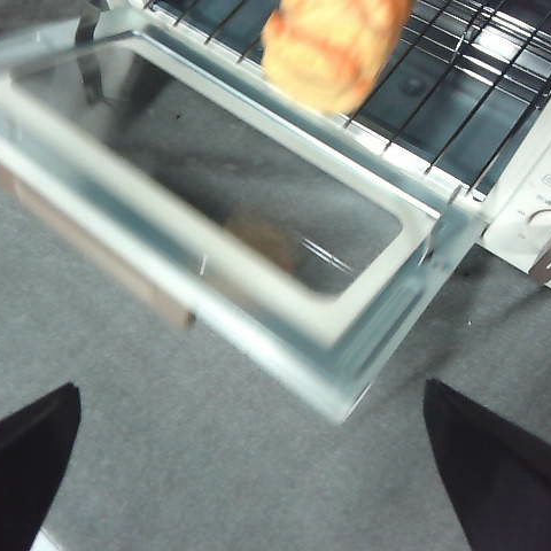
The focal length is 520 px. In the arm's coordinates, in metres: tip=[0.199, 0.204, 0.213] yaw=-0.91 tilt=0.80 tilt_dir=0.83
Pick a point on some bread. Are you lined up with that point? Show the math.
Bread: pixel (333, 48)
Spot straight below the gripper: (303, 458)
Offset right in the picture ≈ 0.027 m
Offset up in the picture ≈ 0.173 m
Picture right, in the arm's axes = (cos(yaw), sin(yaw)) = (cos(-0.91), sin(-0.91)) = (0.614, -0.790)
Picture up, in the arm's axes = (-sin(yaw), cos(yaw)) = (0.790, 0.614)
Move = offset right × picture right + offset up × picture up = 0.027 × (0.614, -0.790) + 0.173 × (0.790, 0.614) = (0.153, 0.085) m
Target = tip + move = (0.199, 0.204) + (0.153, 0.085) = (0.352, 0.289) m
Distance to move = √(0.153² + 0.085²) = 0.175 m
Lined up (within 0.02 m)? 0.175 ≥ 0.02, so no
